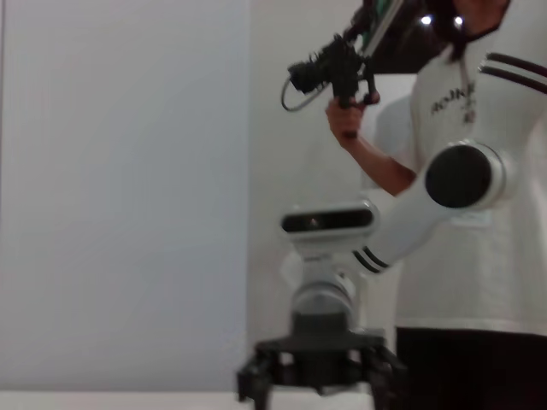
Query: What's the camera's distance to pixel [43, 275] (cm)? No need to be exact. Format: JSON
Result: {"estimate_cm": 82}
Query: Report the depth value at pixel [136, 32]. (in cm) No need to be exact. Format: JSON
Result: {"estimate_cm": 86}
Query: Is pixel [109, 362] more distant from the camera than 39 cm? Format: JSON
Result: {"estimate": true}
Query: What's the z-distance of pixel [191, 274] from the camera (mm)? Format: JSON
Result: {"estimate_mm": 858}
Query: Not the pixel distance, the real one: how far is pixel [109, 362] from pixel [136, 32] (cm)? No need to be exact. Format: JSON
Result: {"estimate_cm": 53}
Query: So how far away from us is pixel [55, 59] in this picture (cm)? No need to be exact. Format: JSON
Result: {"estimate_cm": 84}
